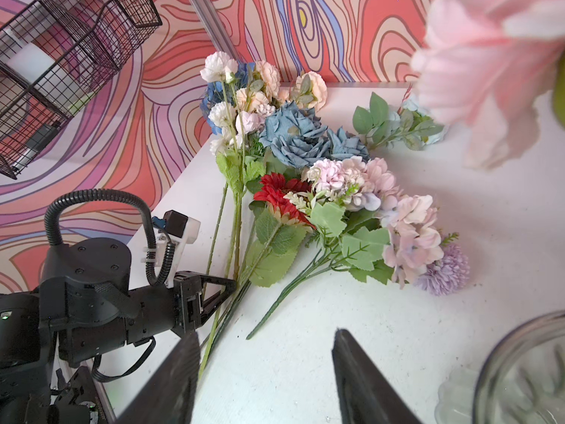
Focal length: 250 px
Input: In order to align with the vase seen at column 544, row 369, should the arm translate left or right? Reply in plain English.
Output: Compared with the jaws, the vase seen at column 544, row 369 is off to the right.
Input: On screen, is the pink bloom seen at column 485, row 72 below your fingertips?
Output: No.
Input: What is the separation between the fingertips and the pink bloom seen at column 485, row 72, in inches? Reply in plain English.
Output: The pink bloom seen at column 485, row 72 lies roughly 3.9 in from the fingertips.
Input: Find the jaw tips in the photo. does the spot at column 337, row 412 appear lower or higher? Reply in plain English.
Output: In the photo, the spot at column 337, row 412 appears lower than the jaw tips.
